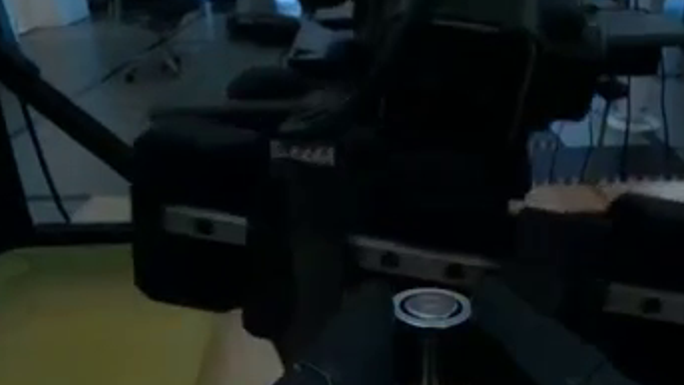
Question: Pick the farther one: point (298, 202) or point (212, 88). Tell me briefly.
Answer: Looks like point (212, 88).

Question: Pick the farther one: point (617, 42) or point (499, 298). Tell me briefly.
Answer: Looks like point (617, 42).

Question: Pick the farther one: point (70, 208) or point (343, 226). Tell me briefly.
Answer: Looks like point (70, 208).

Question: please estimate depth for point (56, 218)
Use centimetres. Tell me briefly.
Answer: 71.9 centimetres, roughly.

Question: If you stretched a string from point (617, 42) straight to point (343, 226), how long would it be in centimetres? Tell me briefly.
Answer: Close to 82.2 centimetres.

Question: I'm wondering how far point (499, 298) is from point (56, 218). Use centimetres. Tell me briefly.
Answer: Around 71.1 centimetres.

